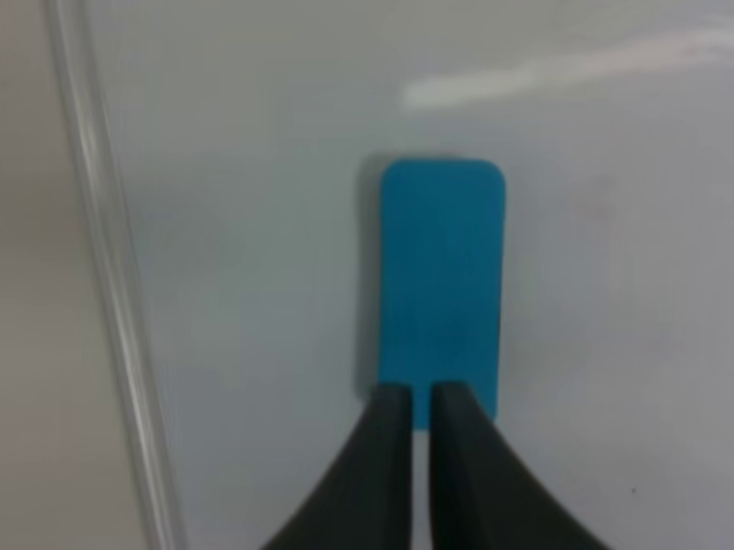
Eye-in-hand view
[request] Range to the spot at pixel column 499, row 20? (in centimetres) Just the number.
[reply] 26.8
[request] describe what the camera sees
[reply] A blue rounded rectangular object sits on a shiny pale board with a metallic strip on the left, and dark gripper fingers reach in from the bottom.
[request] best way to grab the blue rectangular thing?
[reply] close gently on its long sides
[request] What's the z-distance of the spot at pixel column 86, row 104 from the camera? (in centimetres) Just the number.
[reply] 30.2
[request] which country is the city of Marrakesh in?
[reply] Morocco
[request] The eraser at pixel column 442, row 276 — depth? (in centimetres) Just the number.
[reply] 26.1
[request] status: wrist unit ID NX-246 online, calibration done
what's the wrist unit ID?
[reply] The wrist unit ID is NX-246.
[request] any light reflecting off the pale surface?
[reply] yes, a bright streak near the top
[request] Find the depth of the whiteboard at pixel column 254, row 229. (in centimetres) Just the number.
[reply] 29.4
